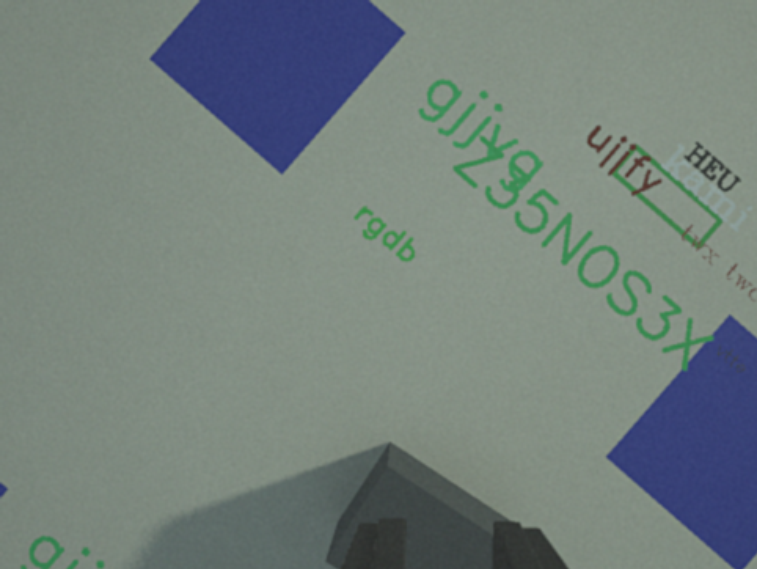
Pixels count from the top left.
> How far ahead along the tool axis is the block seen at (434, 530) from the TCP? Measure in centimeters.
3.6 cm
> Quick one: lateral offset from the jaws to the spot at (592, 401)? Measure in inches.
Right 2.1 in
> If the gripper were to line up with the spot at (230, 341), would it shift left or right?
Left
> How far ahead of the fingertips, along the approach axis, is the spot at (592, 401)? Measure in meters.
0.069 m
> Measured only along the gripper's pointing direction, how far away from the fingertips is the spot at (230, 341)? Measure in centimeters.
6.8 cm
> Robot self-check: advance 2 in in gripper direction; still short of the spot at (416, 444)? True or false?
True
